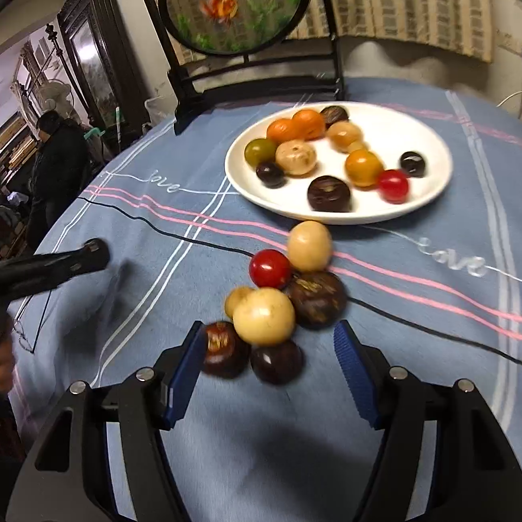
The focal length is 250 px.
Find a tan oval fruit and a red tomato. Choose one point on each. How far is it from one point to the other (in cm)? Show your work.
Tan oval fruit: at (310, 245), depth: about 17.5 cm
Red tomato: at (270, 269), depth: about 18.0 cm
Gap in the image plane: about 3.3 cm
Depth gap = 18.0 - 17.5 = 0.5 cm
Distance = sqrt(gap in the image plane^2 + depth gap^2) = sqrt(3.3^2 + 0.5^2) = 3.3 cm
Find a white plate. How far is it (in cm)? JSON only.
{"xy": [392, 133], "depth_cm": 26.5}
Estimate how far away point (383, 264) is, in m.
0.181
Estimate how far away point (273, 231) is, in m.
0.230
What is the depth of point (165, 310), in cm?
20.7
